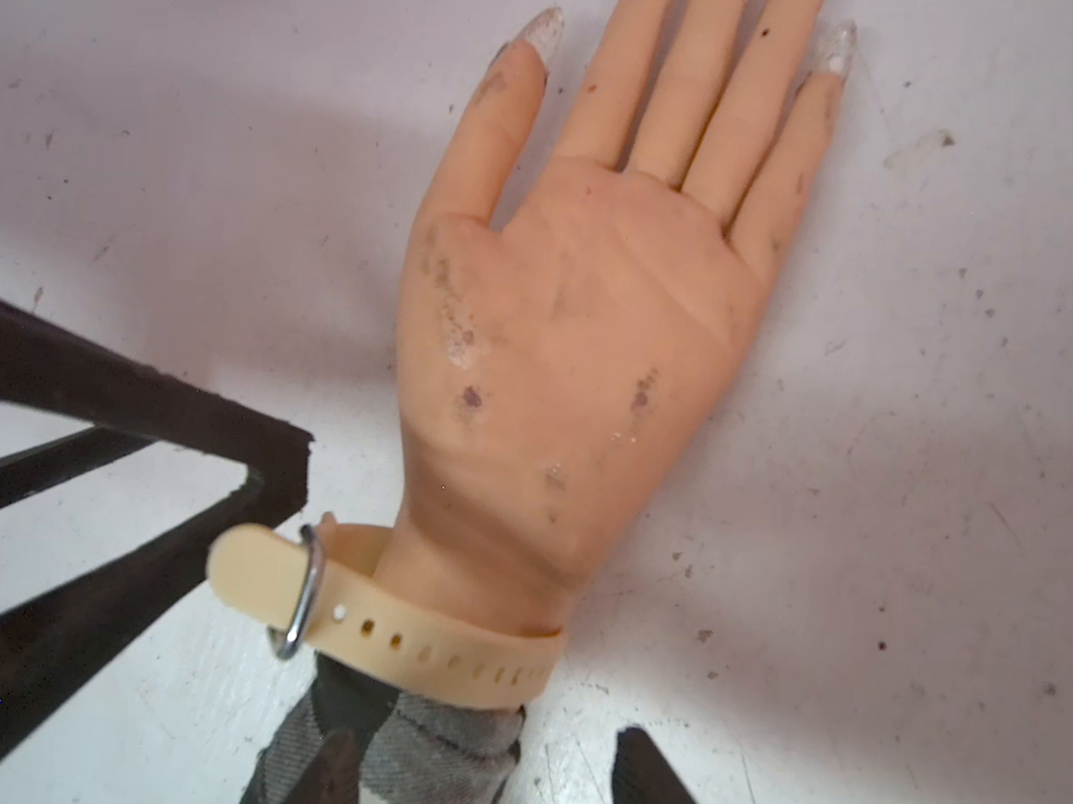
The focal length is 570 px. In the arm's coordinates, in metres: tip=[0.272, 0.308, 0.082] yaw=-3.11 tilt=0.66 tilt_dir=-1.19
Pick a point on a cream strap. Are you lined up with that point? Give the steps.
Cream strap: at (451, 661)
Where the gripper would land if lowered straight down: (540, 705)
Offset right in the image ≈ -0.016 m
Offset up in the image ≈ 0.011 m
Image right, in the arm's axes = (cos(yaw), sin(yaw)) = (cos(-3.11), sin(-3.11)) = (-1.000, -0.032)
Image up, in the arm's axes = (-sin(yaw), cos(yaw)) = (0.032, -1.000)
Move = offset right · image right + offset up · image up = -0.016 · (-1.000, -0.032) + 0.011 · (0.032, -1.000) = (0.016, -0.010) m
Target = tip + move = (0.272, 0.308) + (0.016, -0.010) = (0.288, 0.298) m
Distance to move = √(0.016² + (-0.010)²) = 0.019 m
Lined up (within 0.02 m)? 0.019 < 0.02, so yes
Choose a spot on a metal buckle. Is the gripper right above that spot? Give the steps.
Metal buckle: at (287, 640)
Where the gripper would land if lowered straight down: (540, 705)
Offset right in the image ≈ -0.043 m
Offset up in the image ≈ 0.015 m
Image right, in the arm's axes = (cos(yaw), sin(yaw)) = (cos(-3.11), sin(-3.11)) = (-1.000, -0.032)
Image up, in the arm's axes = (-sin(yaw), cos(yaw)) = (0.032, -1.000)
Move = offset right · image right + offset up · image up = -0.043 · (-1.000, -0.032) + 0.015 · (0.032, -1.000) = (0.043, -0.014) m
Target = tip + move = (0.272, 0.308) + (0.043, -0.014) = (0.315, 0.294) m
Distance to move = √(0.043² + (-0.014)²) = 0.045 m
Lined up (within 0.02 m)? 0.045 ≥ 0.02, so no
